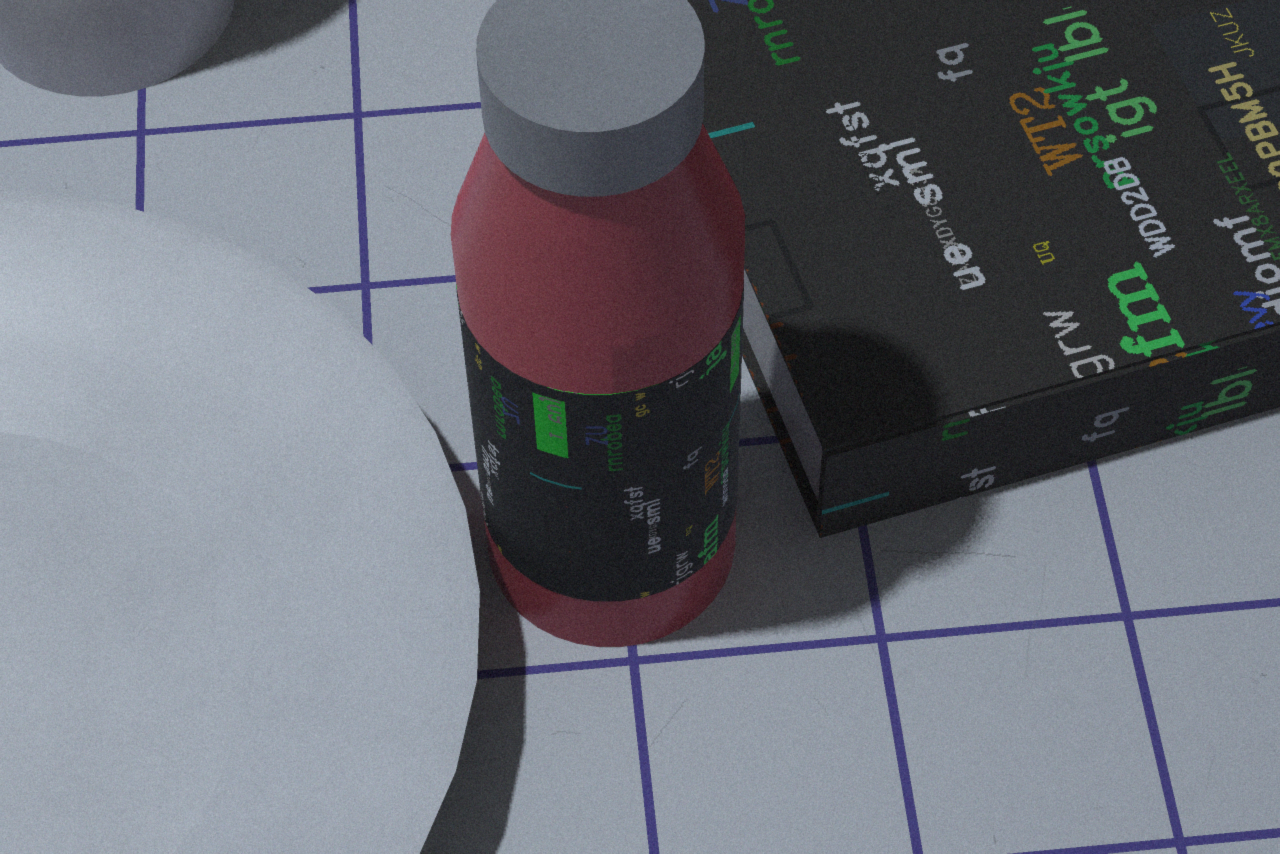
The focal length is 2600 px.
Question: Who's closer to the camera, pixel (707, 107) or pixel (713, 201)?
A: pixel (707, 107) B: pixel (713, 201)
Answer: B

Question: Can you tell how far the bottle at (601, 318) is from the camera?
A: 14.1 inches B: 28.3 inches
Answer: A

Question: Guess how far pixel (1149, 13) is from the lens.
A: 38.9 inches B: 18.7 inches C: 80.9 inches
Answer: B

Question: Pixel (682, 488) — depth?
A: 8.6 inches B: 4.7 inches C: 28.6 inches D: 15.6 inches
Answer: D

